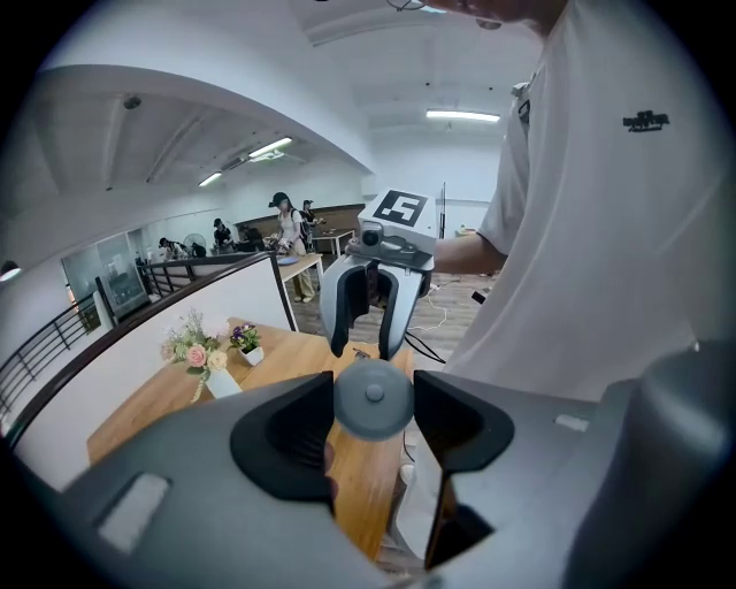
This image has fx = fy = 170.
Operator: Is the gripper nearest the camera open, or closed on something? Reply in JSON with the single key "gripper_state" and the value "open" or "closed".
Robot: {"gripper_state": "closed"}
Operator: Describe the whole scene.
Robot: This is a wide fisheye view of a bright indoor room with white walls, a wooden table with flowers on it, and a dark railing to the left. A person in a white shirt stands close by on the right, and a second gripper with a black-and-white marker on it is in the middle of the view. Several other people are in the background, some of them near tables.
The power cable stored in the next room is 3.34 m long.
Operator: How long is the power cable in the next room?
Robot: The power cable in the next room is 3.34 m long.
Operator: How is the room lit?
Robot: The room is brightly lit, with long white lights on the ceiling.
Operator: The small potted plant near (247, 343) — depth? Tell me briefly.
Robot: 20.3 inches, roughly.
